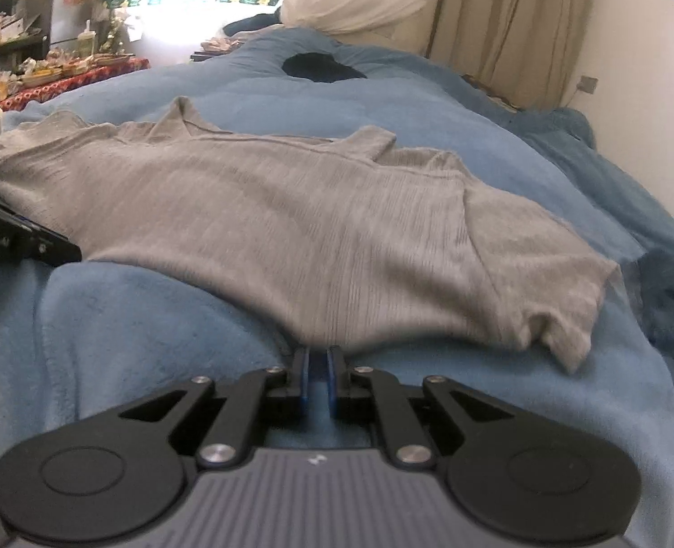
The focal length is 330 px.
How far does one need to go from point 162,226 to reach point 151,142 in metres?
0.19

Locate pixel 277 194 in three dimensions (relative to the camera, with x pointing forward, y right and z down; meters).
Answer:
(0.210, -0.038, -0.051)

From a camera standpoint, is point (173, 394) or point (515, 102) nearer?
point (173, 394)

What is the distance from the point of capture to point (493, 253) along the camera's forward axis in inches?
6.91

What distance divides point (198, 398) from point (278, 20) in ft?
7.06

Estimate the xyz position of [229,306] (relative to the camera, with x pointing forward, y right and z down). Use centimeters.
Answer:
(14.8, -4.9, 1.5)

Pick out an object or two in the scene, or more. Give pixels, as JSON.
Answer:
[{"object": "blown-out window", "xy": [180, 29]}, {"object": "blue blanket", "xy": [127, 339]}]

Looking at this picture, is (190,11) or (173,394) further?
(190,11)

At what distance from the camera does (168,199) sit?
0.639 ft

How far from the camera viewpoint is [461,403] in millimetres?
78

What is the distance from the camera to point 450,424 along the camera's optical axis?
0.07 m

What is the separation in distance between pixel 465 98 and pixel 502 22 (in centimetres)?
71.5

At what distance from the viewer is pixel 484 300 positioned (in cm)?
15.1

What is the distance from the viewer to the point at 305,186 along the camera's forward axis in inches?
8.69

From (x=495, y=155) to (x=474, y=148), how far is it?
27 mm

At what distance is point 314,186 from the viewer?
0.22 m

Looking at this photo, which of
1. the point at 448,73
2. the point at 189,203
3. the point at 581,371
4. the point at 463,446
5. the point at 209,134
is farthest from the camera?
the point at 448,73

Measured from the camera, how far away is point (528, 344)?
142 millimetres
